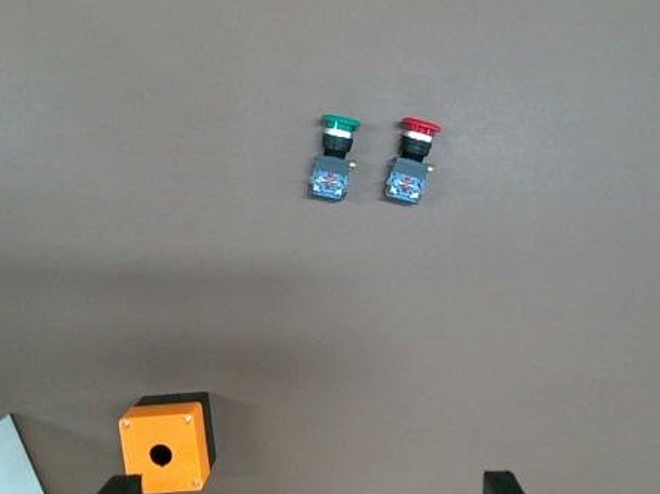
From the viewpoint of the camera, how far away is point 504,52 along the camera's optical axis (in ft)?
1.831

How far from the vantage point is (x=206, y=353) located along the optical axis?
1.963ft

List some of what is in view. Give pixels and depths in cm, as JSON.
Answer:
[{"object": "green button", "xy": [332, 158], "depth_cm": 55.2}, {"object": "red button", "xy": [411, 161], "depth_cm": 54.7}]

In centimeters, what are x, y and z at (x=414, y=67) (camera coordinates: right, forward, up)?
(8.3, 56.2, 17.3)

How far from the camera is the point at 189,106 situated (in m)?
0.573

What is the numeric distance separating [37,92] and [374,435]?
48.3 cm

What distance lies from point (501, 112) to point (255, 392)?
1.239 feet

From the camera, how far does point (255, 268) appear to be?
1.929 feet

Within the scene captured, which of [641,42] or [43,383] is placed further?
[43,383]

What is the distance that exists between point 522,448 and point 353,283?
25.5cm

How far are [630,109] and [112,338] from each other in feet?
1.873

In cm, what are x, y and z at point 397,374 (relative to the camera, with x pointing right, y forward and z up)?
(7.0, 59.4, -13.3)

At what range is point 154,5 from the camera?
565 millimetres

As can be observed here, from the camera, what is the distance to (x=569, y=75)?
0.558 metres

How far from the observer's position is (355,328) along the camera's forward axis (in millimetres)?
591

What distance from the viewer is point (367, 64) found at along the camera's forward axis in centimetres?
56.4

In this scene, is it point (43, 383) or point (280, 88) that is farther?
point (43, 383)
